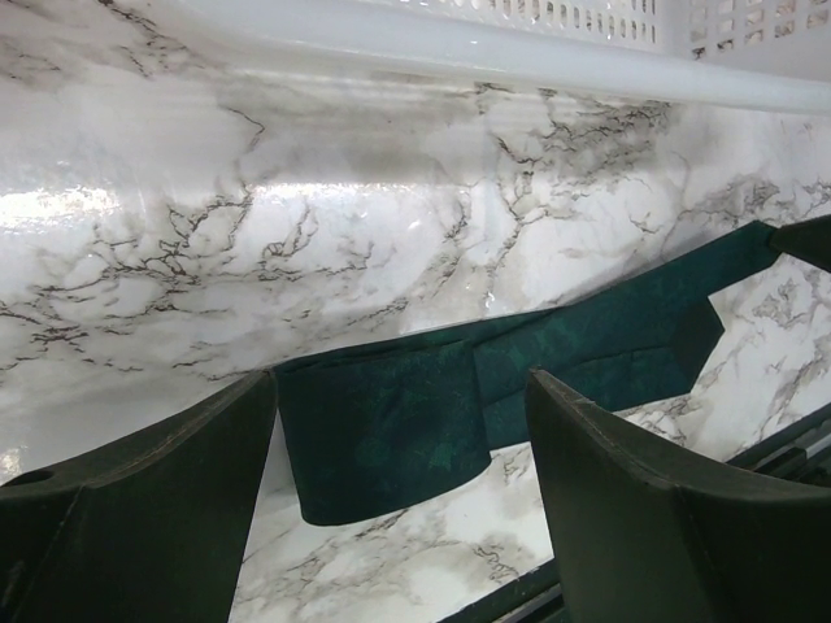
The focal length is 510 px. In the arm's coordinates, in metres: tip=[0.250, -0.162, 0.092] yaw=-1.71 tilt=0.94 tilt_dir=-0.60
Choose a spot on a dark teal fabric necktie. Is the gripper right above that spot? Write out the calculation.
Dark teal fabric necktie: at (394, 422)
Where the gripper would land: (326, 357)
Offset right in the picture: about 0.018 m
Offset up in the picture: about -0.024 m
Picture right, in the arm's axes = (cos(yaw), sin(yaw)) = (cos(-1.71), sin(-1.71)) = (-0.139, -0.990)
Picture up, in the arm's axes = (-sin(yaw), cos(yaw)) = (0.990, -0.139)
Move = offset right * picture right + offset up * picture up = 0.018 * (-0.139, -0.990) + (-0.024) * (0.990, -0.139) = (-0.026, -0.014) m
Target = tip + move = (0.250, -0.162) + (-0.026, -0.014) = (0.224, -0.176) m
Distance to move = sqrt((-0.026)^2 + (-0.014)^2) = 0.030 m
Lined up (within 0.02 m)? 0.030 >= 0.02, so no
